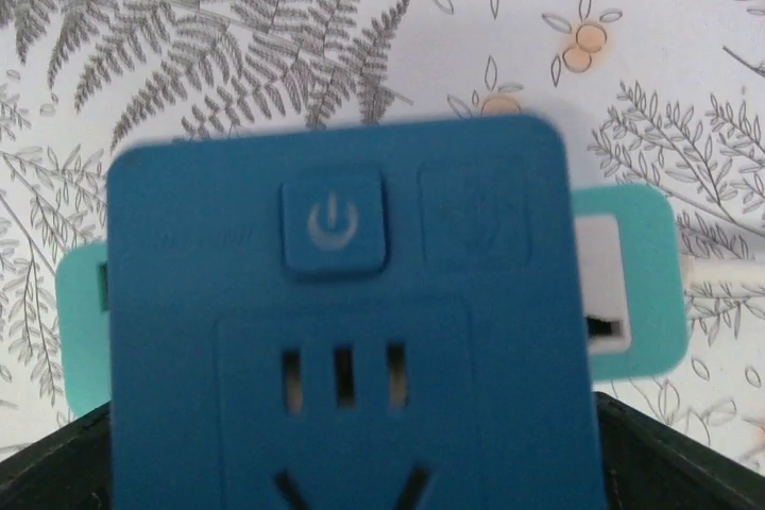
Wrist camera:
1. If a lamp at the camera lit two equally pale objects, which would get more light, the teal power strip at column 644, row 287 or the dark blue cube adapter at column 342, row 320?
the dark blue cube adapter
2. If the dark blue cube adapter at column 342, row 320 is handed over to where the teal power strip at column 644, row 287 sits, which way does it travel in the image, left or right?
right
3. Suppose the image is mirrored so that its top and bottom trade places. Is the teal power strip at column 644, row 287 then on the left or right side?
right
